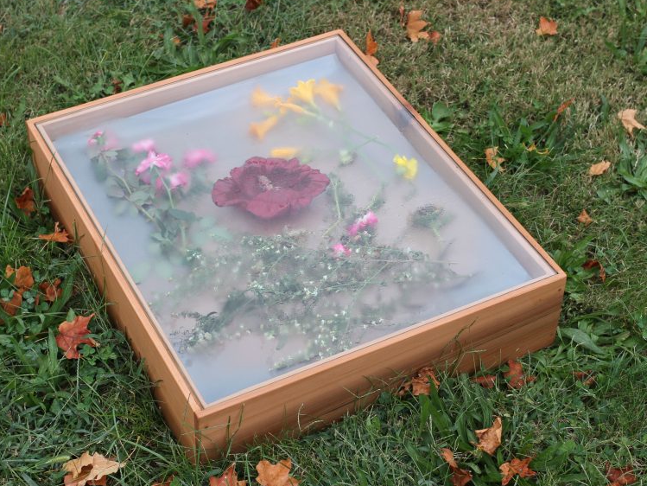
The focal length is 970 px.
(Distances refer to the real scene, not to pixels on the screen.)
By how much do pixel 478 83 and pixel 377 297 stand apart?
4.18 feet

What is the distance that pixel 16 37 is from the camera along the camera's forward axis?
3.48m

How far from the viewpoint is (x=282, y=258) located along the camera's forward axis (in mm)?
2552

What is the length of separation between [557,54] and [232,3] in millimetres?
1230

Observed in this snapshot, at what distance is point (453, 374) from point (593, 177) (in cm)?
101

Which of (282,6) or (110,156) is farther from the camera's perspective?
(282,6)

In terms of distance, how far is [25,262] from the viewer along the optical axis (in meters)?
2.80

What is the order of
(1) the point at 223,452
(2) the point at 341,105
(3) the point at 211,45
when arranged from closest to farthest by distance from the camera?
(1) the point at 223,452
(2) the point at 341,105
(3) the point at 211,45

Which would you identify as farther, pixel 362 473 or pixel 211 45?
pixel 211 45

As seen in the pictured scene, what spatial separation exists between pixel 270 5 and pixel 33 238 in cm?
138

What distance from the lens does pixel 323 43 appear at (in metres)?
3.08

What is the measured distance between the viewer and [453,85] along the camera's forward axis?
135 inches

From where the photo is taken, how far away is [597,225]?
306 cm

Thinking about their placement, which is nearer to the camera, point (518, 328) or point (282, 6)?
point (518, 328)

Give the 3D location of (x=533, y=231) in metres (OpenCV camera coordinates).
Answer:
(0.65, -0.04, 3.02)

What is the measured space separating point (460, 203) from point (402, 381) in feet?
1.71

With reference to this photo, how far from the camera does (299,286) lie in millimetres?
2507

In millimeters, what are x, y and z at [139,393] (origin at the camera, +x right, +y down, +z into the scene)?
(-483, 395, 2530)

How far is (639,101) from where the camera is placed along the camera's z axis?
3.44m

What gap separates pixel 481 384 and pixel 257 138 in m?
0.95

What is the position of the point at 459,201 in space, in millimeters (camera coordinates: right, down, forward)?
(374, -116, 2672)

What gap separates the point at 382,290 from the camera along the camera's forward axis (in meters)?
2.50

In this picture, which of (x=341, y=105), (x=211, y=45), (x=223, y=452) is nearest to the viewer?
(x=223, y=452)
